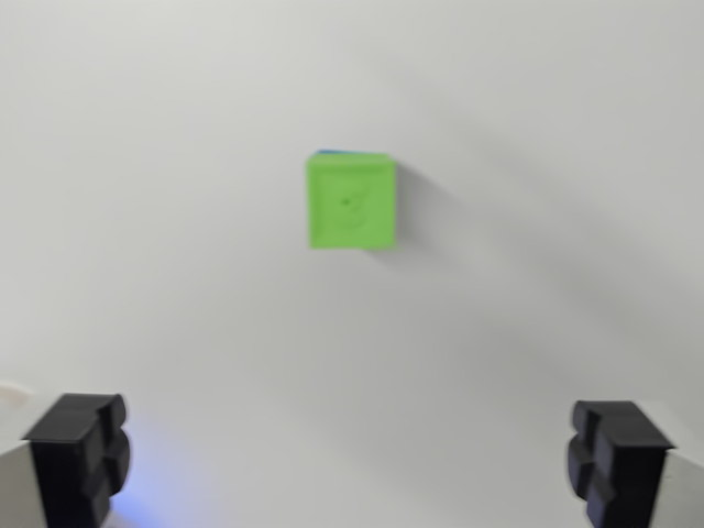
[request] distance from camera to the surface at 80,254 in m? Round it.
[reply] approximately 0.45 meters
[request] i need the depth for the surface at 88,108
Give it in m. Round it.
[reply] approximately 0.42 meters
[request] Work out how far the surface at 386,419 is from the camera's viewpoint. Give it in m. Round it.
[reply] approximately 0.50 meters
[request] What is the distance between the camera and the surface at 439,493 in m? Round it.
[reply] approximately 0.52 meters
[request] Give the depth of the surface at 552,281 relative to the camera. Give it in m. Round it.
[reply] approximately 0.46 meters
